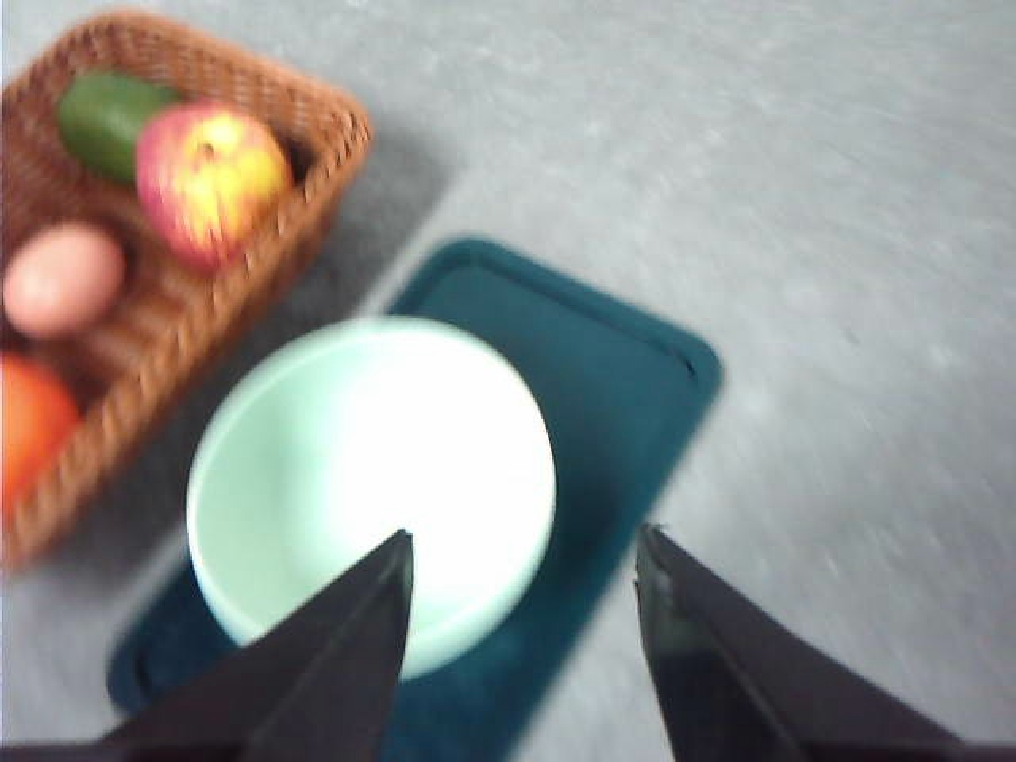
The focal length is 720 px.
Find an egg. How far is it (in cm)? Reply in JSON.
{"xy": [65, 273], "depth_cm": 34.2}
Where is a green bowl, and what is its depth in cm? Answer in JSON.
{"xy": [378, 427], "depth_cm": 31.1}
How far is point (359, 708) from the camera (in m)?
0.09
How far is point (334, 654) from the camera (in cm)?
8.4
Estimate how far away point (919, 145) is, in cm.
38.3
